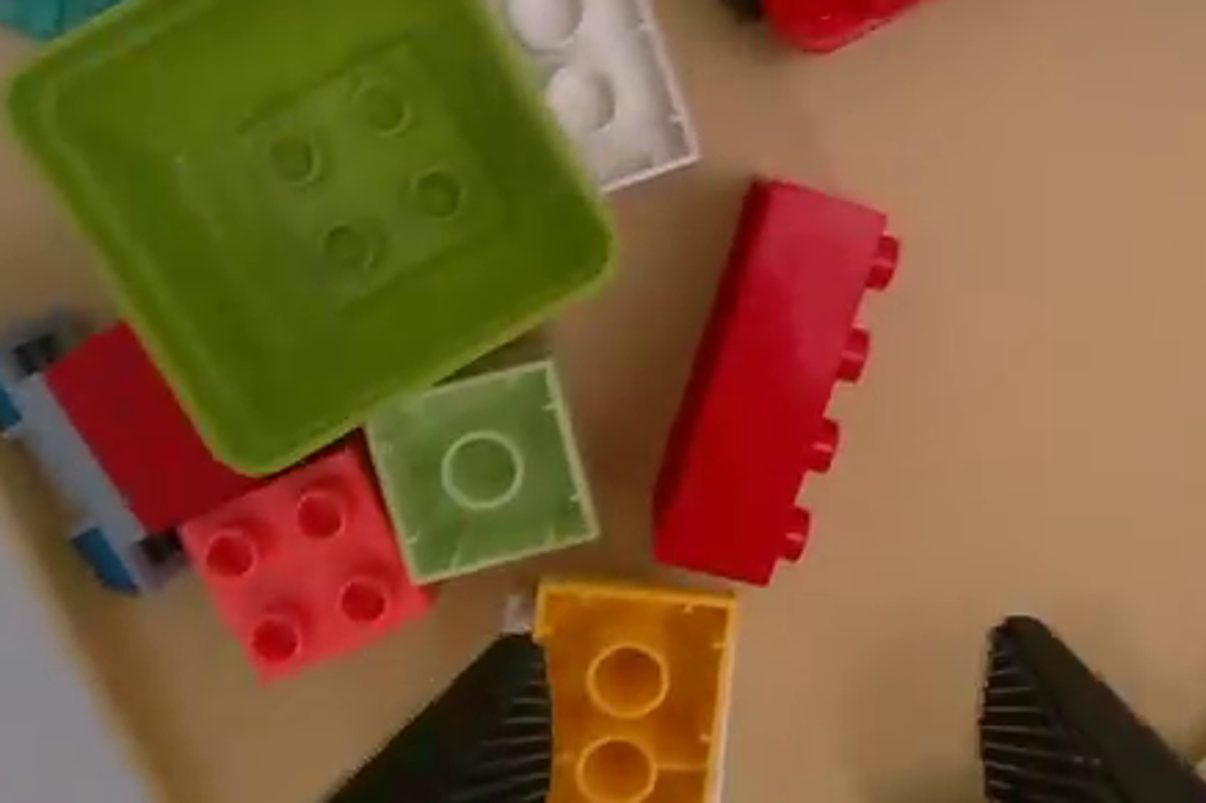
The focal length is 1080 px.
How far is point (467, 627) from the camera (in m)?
0.209
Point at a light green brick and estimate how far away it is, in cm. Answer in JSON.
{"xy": [476, 456], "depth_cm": 18.5}
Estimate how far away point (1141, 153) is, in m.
0.209
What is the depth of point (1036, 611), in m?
0.220
